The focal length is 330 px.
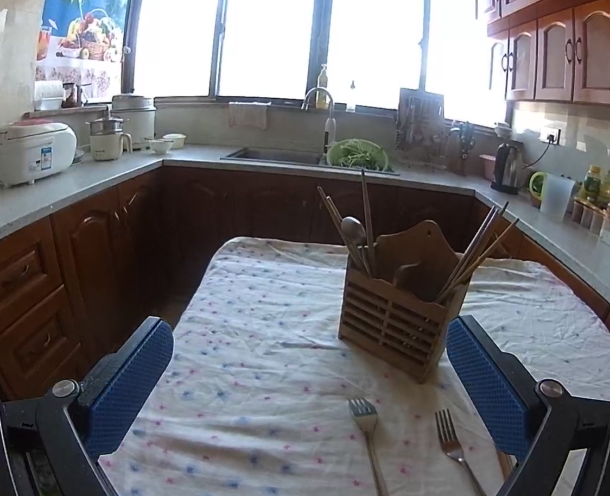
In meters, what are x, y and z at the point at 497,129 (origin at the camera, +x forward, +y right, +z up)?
(1.746, 1.209, 0.719)

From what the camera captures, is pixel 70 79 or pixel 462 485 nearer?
pixel 462 485

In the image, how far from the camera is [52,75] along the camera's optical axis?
3.897ft

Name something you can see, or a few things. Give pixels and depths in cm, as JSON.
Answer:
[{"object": "wooden holder", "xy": [395, 321], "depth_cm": 39.4}, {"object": "spoon", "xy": [353, 231], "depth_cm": 40.1}, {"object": "table", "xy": [267, 408], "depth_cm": 33.9}]

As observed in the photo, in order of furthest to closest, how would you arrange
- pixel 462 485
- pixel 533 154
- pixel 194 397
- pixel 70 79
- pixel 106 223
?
pixel 533 154 → pixel 70 79 → pixel 106 223 → pixel 194 397 → pixel 462 485

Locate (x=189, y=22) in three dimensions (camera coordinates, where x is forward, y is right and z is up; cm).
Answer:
(176.8, -77.9, 148.8)

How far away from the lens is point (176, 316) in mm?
1559

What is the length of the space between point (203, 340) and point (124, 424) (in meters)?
0.377

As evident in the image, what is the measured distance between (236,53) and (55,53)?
1152 millimetres

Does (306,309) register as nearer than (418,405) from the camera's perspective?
No

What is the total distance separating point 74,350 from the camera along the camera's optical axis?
895 millimetres

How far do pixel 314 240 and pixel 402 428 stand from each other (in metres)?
1.190

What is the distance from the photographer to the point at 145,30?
1.786 meters

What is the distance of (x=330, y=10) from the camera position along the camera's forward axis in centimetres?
168.8

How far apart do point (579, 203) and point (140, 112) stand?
6.849ft

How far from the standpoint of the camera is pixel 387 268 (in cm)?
45.2

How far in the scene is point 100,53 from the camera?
1.528 metres

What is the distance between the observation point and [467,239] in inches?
54.12
